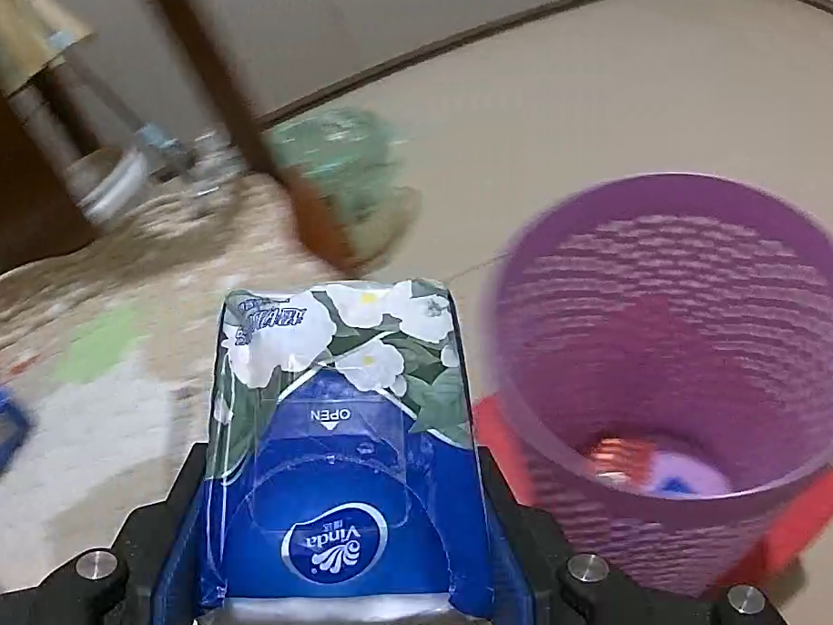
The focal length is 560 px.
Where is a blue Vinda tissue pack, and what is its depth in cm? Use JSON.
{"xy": [345, 499], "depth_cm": 9.0}
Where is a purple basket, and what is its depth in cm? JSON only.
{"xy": [678, 310], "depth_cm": 33.6}
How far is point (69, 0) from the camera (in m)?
1.219
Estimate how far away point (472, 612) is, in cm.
8.1
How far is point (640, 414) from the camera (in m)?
0.406
